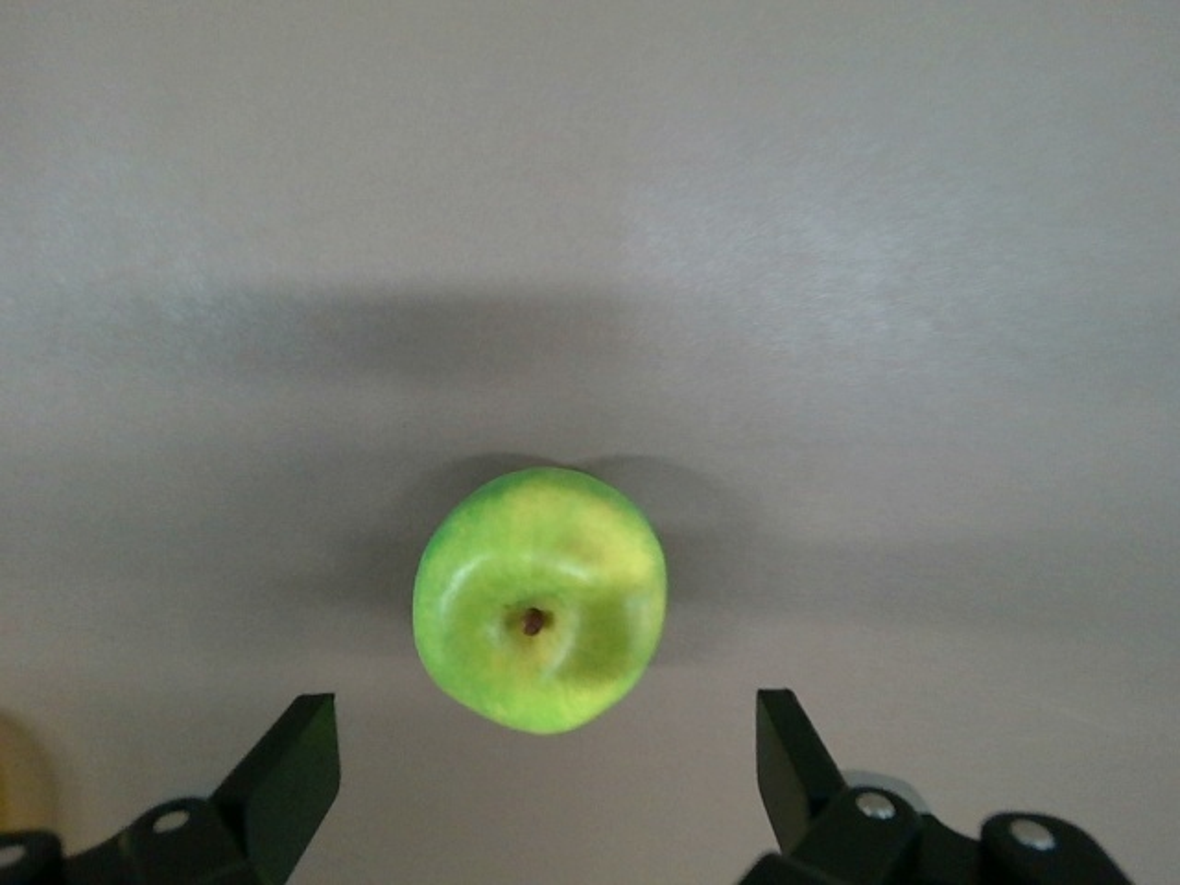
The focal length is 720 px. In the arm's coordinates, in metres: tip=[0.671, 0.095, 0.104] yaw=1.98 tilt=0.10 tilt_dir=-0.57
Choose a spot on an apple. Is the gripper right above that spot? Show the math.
Apple: pixel (542, 576)
Where the gripper would land: (566, 630)
Offset right in the picture ≈ -0.007 m
Offset up in the picture ≈ 0.017 m
Picture right, in the arm's axes = (cos(yaw), sin(yaw)) = (cos(1.98), sin(1.98)) = (-0.398, 0.917)
Picture up, in the arm's axes = (-sin(yaw), cos(yaw)) = (-0.917, -0.398)
Move = offset right · picture right + offset up · picture up = -0.007 · (-0.398, 0.917) + 0.017 · (-0.917, -0.398) = (-0.013, -0.013) m
New position = tip + move = (0.671, 0.095) + (-0.013, -0.013) = (0.658, 0.082) m
Length of the move = √((-0.013)² + (-0.013)²) = 0.018 m
Lined up (within 0.02 m)? 0.018 < 0.02, so yes
